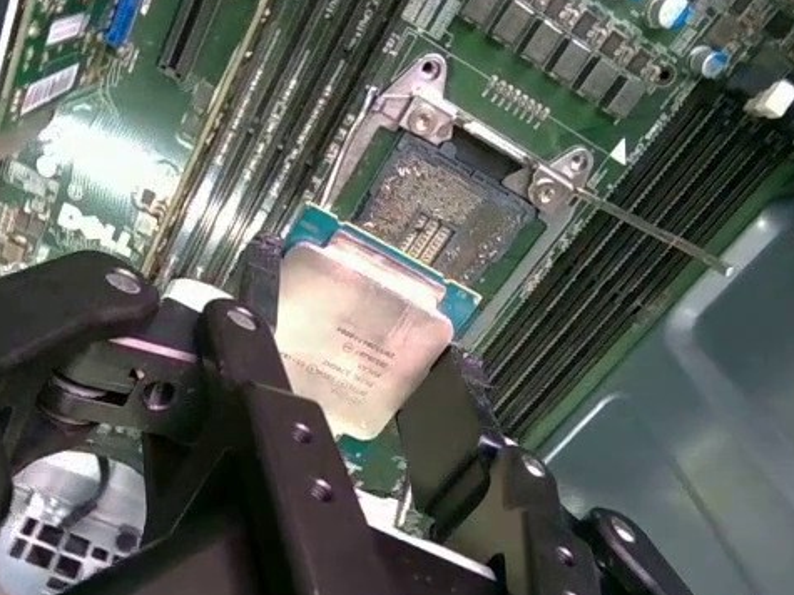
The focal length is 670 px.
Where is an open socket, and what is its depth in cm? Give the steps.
Position in the image: (458, 204)
Edges: (378, 173), (506, 249)
Span in the image = √((506 - 378)² + (249 - 173)²) = 149 px
Actual span ≈ 5.1 cm
Distance = focal length × actual span / span in the image = 670 × 5.1 / 149 = 22.9 cm
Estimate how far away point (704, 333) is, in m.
0.222
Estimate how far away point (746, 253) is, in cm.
21.9
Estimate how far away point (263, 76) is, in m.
0.198
